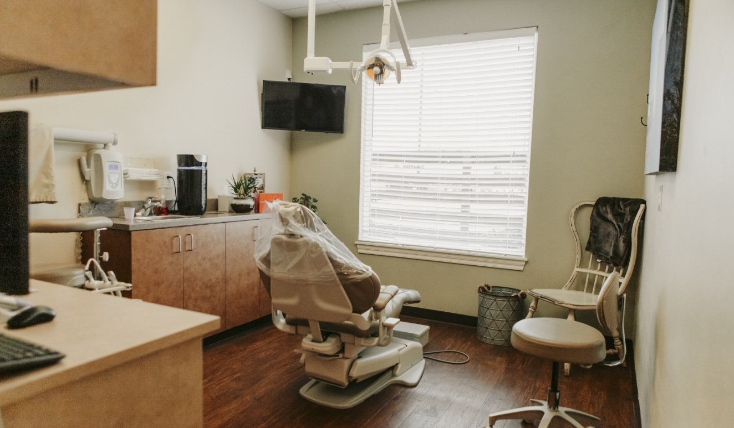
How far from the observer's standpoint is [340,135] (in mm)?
4566

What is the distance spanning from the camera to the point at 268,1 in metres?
4.30

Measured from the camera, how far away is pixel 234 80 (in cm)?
405

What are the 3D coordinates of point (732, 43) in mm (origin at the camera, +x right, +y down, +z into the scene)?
(831, -388, 1021)

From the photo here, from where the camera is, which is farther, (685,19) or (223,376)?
(223,376)

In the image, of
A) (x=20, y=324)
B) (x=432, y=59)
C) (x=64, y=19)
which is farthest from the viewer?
(x=432, y=59)

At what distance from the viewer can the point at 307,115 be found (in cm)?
445

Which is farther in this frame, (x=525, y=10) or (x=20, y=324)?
(x=525, y=10)

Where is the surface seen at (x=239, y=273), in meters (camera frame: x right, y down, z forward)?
(-1.01, 0.47, 3.54)

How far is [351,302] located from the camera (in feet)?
7.78

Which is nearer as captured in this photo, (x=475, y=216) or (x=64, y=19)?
(x=64, y=19)

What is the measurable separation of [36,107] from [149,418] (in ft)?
8.01

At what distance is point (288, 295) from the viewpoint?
2420 millimetres

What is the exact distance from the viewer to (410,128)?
426cm

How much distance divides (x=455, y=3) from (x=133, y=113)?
2.82 metres

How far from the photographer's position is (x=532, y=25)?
3.70 metres

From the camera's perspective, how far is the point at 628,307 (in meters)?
3.45

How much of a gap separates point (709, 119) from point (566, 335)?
1271mm

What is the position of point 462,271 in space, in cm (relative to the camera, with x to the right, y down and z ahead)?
(86, 52, 406)

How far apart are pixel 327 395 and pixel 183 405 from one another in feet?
5.36

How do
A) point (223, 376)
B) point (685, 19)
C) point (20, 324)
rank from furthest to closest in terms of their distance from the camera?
point (223, 376) > point (685, 19) > point (20, 324)

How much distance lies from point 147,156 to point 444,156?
2468 mm

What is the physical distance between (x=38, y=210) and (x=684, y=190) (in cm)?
327
